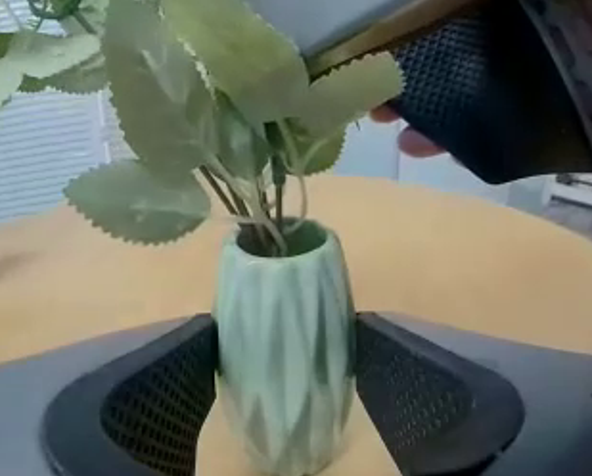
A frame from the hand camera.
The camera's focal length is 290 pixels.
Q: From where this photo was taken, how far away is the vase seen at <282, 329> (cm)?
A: 8.4
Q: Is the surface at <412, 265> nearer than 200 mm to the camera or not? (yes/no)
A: No.
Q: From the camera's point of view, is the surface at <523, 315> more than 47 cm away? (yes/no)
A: No.
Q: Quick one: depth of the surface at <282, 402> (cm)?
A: 9.1
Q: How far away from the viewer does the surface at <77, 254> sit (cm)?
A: 32.8
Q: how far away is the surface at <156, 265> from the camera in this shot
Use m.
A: 0.312
